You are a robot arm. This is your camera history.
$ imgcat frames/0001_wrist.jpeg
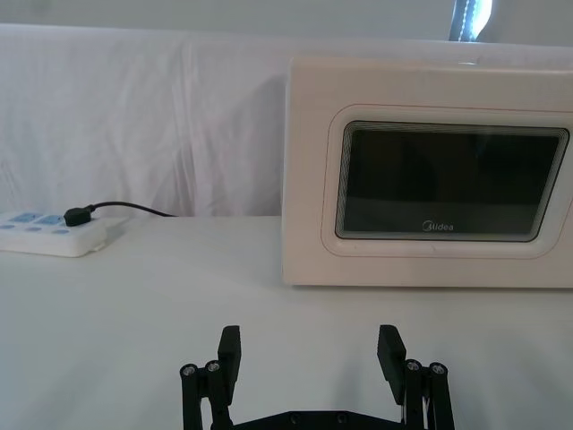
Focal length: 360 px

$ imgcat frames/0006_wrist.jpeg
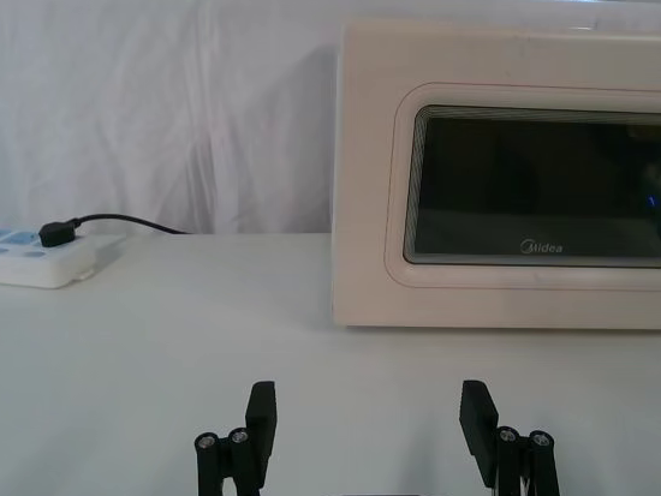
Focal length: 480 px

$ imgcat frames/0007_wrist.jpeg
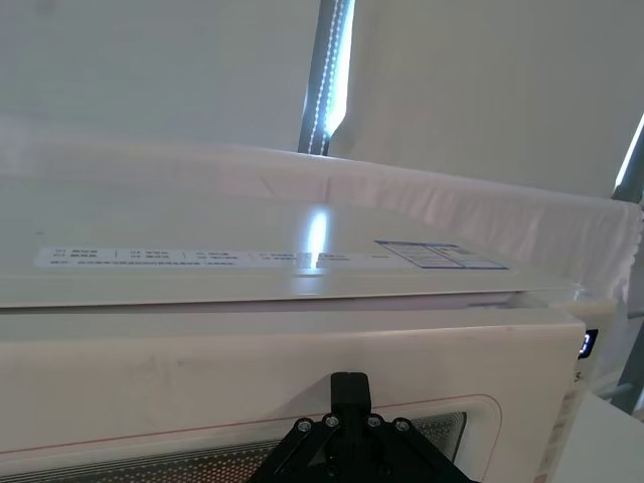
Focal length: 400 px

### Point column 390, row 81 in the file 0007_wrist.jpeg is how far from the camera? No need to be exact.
76 centimeters.

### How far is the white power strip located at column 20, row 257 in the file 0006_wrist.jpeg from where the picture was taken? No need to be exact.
49 centimeters.

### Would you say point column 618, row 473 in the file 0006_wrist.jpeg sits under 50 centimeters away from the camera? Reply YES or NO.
YES.

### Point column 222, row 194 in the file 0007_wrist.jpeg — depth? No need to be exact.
48 centimeters.

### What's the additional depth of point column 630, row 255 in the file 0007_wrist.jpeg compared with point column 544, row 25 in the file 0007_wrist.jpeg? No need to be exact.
18 centimeters.

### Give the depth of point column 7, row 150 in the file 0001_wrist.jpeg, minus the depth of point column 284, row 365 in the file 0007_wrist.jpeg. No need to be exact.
46 centimeters.

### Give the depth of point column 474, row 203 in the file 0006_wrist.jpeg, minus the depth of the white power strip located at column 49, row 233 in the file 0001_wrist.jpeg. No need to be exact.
-12 centimeters.

